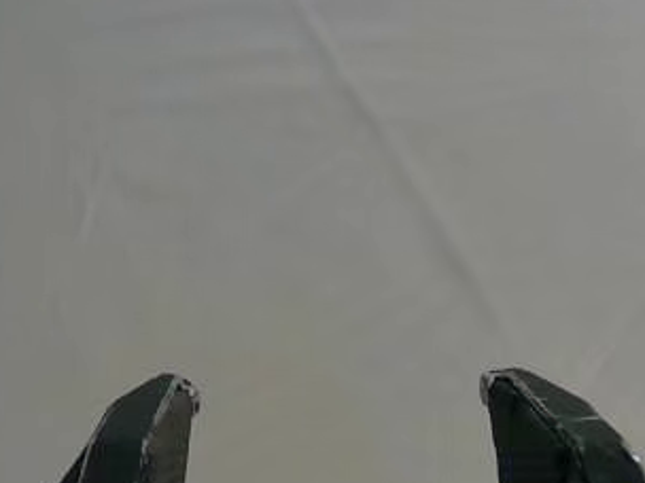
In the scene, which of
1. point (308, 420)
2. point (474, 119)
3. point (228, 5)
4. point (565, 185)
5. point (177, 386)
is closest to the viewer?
point (177, 386)

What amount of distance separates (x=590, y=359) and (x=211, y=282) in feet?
0.561

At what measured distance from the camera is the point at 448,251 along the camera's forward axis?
1.211 ft

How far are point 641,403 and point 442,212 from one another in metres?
0.128

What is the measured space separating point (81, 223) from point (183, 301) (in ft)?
0.325

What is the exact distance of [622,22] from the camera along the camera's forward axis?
45.8cm

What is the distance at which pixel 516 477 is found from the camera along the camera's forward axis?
3.88 inches

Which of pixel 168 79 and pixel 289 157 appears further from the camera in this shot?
pixel 168 79

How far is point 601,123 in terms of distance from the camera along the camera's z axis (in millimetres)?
403

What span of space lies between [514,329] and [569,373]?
2.9 cm

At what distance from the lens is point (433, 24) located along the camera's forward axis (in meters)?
0.508

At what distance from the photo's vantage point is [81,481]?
0.079 meters

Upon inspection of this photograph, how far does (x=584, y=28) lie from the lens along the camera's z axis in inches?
18.23

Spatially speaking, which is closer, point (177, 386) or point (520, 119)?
point (177, 386)

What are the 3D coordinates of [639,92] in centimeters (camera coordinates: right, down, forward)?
(14.7, -6.9, 41.2)

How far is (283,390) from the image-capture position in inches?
13.24

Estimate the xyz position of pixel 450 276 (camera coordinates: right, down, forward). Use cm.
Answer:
(5.2, 1.5, 35.7)

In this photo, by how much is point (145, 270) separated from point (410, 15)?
22.7 cm

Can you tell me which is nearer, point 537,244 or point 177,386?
point 177,386

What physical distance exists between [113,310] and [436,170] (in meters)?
0.165

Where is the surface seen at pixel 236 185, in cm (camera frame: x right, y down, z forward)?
(-4.4, -2.8, 44.4)

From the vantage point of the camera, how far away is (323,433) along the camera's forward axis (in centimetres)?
31.6

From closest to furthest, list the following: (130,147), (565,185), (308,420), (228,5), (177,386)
(177,386)
(308,420)
(565,185)
(130,147)
(228,5)
